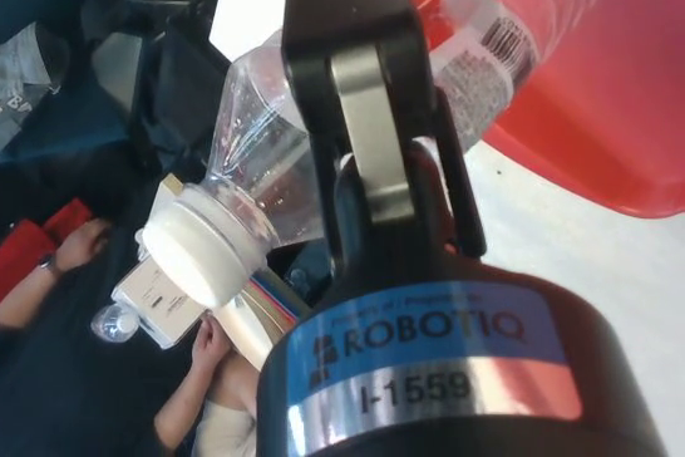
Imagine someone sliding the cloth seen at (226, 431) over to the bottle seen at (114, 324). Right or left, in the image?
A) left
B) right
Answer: A
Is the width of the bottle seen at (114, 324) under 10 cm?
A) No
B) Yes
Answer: B
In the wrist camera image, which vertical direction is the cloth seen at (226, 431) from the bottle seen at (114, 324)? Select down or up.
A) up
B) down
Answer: B
